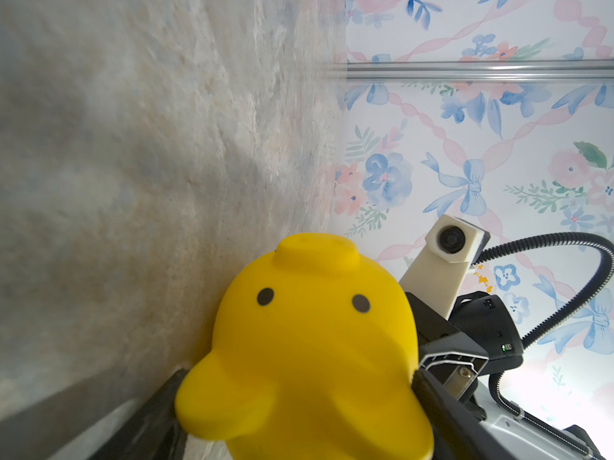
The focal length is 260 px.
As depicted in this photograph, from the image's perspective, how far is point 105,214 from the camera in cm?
6.6

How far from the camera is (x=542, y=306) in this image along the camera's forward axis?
0.63 m

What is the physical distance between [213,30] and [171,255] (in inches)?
3.34

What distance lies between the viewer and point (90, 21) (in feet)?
0.19

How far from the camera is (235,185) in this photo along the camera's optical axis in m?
0.14

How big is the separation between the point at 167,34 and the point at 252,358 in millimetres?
99

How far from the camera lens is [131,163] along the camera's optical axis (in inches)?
2.83

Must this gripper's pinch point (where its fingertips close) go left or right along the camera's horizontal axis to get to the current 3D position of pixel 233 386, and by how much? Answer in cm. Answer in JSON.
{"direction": "left", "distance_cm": 2.0}

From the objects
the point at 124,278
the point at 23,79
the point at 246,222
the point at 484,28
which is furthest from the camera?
the point at 484,28

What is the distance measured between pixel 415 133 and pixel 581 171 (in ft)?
1.31

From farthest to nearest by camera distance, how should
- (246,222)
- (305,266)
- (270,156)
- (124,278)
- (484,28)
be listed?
(484,28), (270,156), (246,222), (305,266), (124,278)

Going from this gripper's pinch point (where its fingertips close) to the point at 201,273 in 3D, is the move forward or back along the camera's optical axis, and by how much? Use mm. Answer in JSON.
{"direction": "forward", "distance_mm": 17}

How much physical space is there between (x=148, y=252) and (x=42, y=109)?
42 mm

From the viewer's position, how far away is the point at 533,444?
28.7 centimetres

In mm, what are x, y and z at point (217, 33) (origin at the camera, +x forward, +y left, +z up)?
(107, 37, 76)

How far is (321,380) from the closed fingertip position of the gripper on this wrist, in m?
0.02

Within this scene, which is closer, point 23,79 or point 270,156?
point 23,79

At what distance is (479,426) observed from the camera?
6.5cm

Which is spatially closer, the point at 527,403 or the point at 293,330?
the point at 293,330

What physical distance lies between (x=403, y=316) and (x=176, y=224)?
89 mm

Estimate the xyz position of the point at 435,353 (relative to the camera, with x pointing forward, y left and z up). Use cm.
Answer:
(14.4, -7.1, -6.5)

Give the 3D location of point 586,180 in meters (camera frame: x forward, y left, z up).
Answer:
(0.639, -0.680, 0.113)

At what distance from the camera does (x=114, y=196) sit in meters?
0.07

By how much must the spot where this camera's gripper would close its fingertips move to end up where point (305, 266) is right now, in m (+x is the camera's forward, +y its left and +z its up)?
(0.002, -0.001, 0.039)

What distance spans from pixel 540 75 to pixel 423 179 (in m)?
0.36

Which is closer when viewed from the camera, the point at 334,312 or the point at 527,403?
the point at 334,312

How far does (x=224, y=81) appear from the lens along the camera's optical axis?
116 mm
